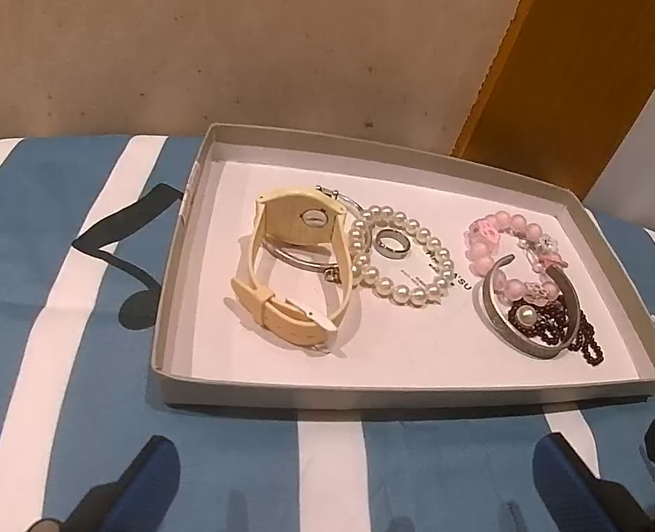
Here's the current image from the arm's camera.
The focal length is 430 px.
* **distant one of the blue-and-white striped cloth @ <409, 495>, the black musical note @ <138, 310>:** The black musical note
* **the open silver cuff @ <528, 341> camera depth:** 0.220 m
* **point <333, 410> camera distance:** 0.179 m
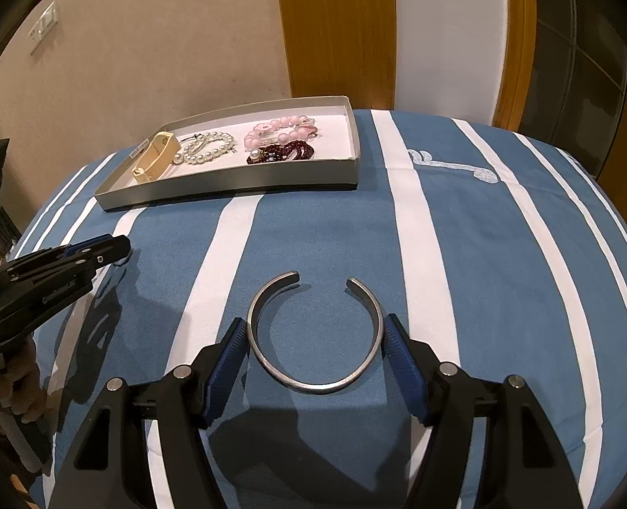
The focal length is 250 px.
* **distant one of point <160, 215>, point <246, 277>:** Point <160, 215>
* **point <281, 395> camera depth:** 0.106 m
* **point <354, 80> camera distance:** 0.313 m
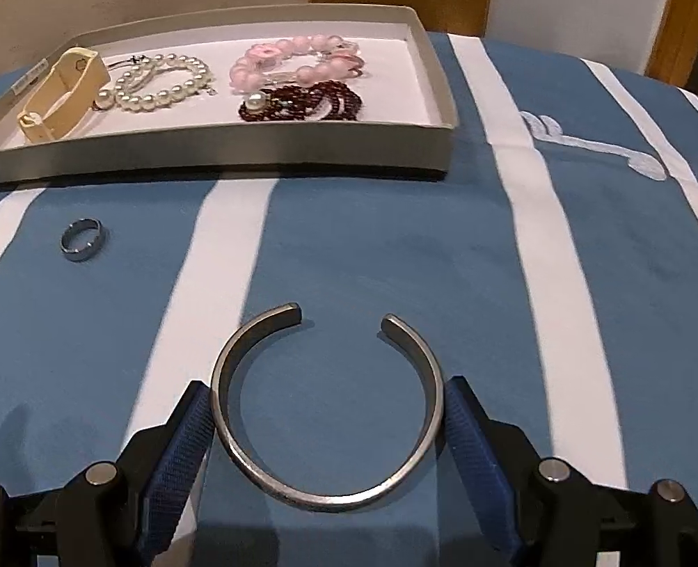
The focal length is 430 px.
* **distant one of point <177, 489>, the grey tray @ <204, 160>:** The grey tray @ <204, 160>
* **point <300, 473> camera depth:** 0.112 m
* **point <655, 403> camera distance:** 0.124 m
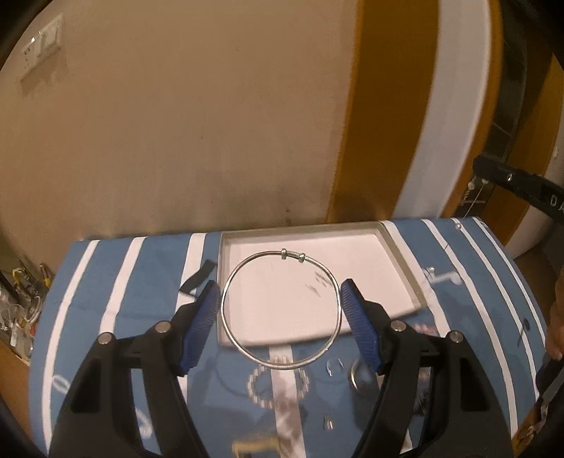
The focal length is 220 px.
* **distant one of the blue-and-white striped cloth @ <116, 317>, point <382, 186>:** Point <382, 186>
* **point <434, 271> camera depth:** 0.349 m
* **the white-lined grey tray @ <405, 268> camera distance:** 0.322 m
